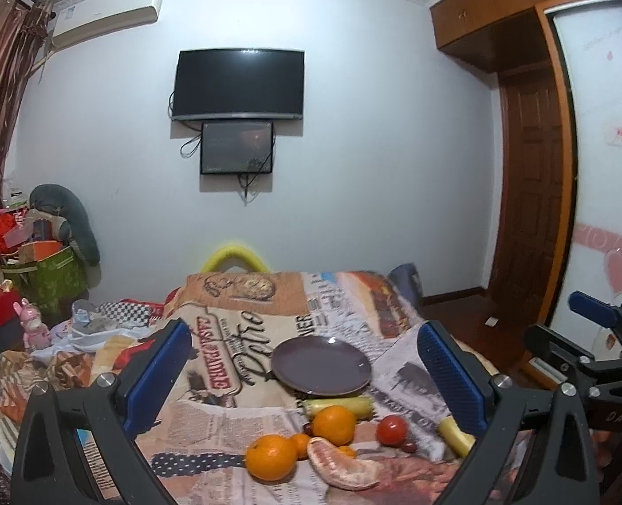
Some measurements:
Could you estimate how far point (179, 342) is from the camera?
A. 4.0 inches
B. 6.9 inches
A

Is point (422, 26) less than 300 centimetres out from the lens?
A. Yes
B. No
A

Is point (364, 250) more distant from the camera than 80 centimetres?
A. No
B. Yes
B

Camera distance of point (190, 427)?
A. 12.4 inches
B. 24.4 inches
A

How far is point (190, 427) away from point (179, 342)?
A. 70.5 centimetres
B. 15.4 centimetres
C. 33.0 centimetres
C

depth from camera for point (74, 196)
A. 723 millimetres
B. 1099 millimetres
B

